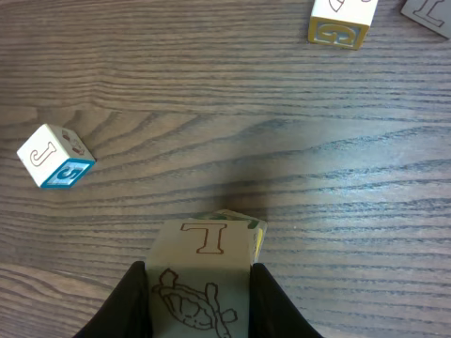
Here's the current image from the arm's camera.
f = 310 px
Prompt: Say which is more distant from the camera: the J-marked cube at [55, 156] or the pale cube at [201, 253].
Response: The more distant is the J-marked cube.

